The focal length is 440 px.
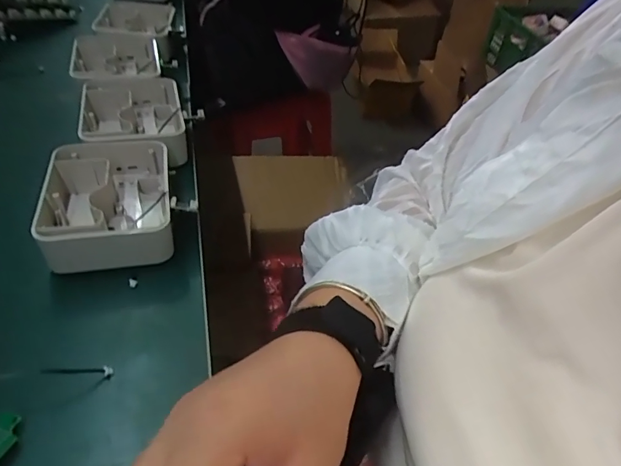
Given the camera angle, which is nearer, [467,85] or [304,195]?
[304,195]

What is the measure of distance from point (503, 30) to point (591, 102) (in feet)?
6.770

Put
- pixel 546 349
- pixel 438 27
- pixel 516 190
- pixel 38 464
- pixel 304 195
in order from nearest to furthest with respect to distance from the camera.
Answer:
pixel 546 349
pixel 516 190
pixel 38 464
pixel 304 195
pixel 438 27

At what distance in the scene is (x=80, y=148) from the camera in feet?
1.313

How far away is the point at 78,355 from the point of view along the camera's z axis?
1.015ft

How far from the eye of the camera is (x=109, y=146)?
0.408 m

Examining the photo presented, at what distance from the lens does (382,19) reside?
211.8 cm

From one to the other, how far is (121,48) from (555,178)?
1.908ft

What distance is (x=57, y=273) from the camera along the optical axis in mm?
341

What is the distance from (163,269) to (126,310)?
0.044 m

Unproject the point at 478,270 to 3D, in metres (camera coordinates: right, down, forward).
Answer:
(0.089, 0.020, 0.228)

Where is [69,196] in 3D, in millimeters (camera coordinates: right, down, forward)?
(-227, -34, 411)

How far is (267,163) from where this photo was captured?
1.014 meters

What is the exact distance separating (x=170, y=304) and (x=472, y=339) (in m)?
0.237

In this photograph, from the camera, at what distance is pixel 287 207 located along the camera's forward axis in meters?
1.141

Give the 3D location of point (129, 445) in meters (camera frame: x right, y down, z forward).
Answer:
(-0.110, 0.130, 0.266)

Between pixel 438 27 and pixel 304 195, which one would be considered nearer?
pixel 304 195

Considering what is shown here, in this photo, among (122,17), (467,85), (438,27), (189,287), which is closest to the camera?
(189,287)

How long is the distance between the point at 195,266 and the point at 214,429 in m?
0.215

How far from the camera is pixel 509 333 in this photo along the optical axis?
19.4 cm

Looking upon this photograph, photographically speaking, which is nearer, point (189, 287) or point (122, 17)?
point (189, 287)

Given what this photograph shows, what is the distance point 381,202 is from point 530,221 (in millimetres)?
157

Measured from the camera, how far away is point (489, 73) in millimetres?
1706
